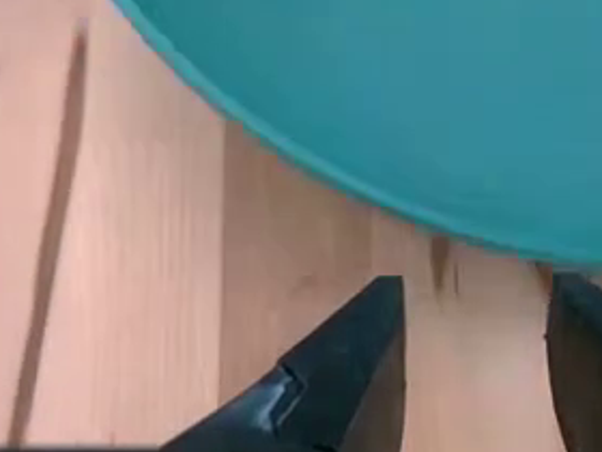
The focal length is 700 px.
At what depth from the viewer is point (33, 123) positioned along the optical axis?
225 millimetres

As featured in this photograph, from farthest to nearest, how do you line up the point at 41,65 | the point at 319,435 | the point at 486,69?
the point at 41,65 → the point at 486,69 → the point at 319,435

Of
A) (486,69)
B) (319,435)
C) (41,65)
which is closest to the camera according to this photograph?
(319,435)

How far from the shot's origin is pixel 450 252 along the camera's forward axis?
0.666 ft

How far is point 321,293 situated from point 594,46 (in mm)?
109

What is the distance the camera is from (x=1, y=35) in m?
0.233

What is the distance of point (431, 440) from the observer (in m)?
0.192

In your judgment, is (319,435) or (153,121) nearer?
(319,435)

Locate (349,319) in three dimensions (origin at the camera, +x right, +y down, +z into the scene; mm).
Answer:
(6, 12, 88)

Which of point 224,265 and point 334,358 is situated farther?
point 224,265

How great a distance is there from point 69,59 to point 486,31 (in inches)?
5.09

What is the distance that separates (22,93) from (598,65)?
0.575ft

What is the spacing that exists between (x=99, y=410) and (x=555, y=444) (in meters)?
0.127

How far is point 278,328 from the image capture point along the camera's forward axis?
0.668 ft

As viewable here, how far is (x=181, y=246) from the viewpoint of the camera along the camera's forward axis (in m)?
0.212

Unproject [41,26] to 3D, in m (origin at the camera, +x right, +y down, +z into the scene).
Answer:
(-0.080, -0.063, 0.233)

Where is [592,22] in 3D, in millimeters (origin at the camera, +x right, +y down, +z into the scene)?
(87, -61, 197)

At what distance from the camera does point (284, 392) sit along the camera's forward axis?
0.070 m

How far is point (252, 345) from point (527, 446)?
8.2 cm

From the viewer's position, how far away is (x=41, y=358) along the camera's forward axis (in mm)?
209

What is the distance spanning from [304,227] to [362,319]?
12.2 centimetres

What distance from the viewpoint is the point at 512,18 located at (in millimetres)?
199
